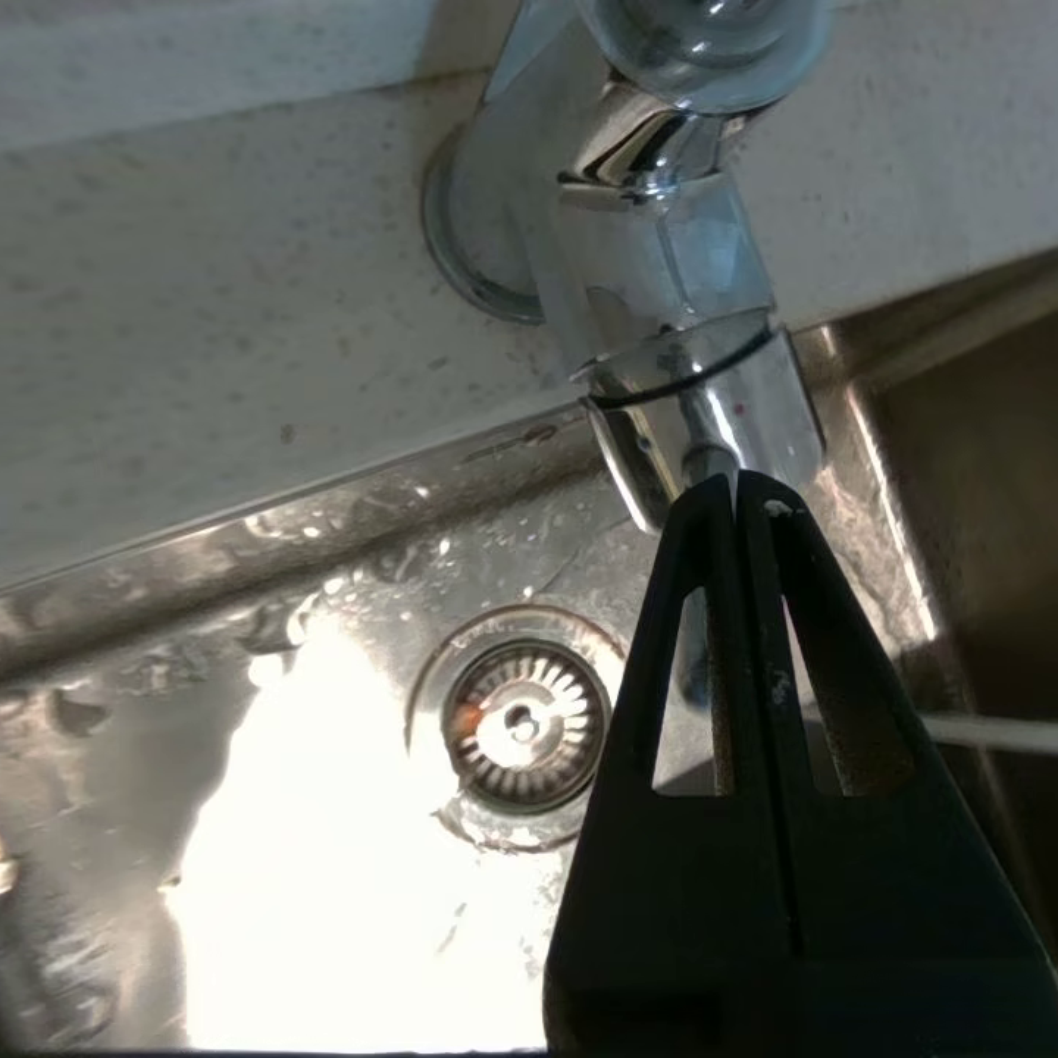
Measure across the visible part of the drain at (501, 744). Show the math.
Actual size ≈ 11.8 cm
Opposite edges: (476, 843), (538, 605)
Apparent size = √((538 - 476)² + (843 - 605)²) = 246 px
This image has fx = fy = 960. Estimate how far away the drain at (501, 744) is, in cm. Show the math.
Distance from the camera = focal length · actual size / apparent size = 960 · 11.8 / 246 = 46.0 cm
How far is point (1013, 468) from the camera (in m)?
0.452
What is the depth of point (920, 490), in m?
0.508
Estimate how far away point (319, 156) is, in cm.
23.8
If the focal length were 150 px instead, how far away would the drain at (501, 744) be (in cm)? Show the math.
Distance from the camera = focal length · actual size / apparent size = 150 · 11.8 / 246 = 7.2 cm
